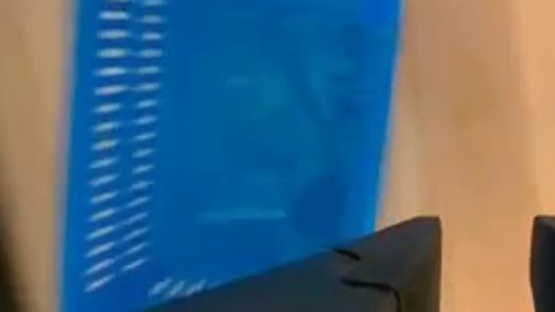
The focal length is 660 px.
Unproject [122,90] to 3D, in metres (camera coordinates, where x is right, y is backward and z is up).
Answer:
(-0.064, -0.302, 0.029)

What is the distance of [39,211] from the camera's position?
34.3 cm

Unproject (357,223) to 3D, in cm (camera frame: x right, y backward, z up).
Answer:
(3.7, -29.5, -3.0)

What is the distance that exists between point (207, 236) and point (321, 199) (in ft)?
0.184

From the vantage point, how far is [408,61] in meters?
0.291

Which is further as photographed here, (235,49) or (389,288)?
(235,49)

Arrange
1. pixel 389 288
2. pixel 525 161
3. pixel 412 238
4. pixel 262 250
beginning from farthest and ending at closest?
pixel 262 250
pixel 525 161
pixel 412 238
pixel 389 288

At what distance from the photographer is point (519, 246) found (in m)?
0.292

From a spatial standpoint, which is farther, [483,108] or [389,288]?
[483,108]

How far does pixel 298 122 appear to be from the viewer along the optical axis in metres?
0.301

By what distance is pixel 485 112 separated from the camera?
11.25 inches

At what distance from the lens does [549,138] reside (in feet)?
0.919

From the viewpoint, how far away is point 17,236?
34.8 cm

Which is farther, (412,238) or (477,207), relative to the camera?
(477,207)

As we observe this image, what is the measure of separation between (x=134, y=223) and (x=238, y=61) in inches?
3.35

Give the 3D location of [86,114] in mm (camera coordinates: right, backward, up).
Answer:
(-78, -301, 18)

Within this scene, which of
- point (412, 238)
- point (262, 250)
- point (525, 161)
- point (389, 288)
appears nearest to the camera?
point (389, 288)

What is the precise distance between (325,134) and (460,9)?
8.3cm

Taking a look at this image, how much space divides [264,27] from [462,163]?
108 mm

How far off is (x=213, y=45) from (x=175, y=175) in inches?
2.42

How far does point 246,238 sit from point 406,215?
0.246ft

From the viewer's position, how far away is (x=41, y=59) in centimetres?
32.9

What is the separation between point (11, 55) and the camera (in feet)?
1.092
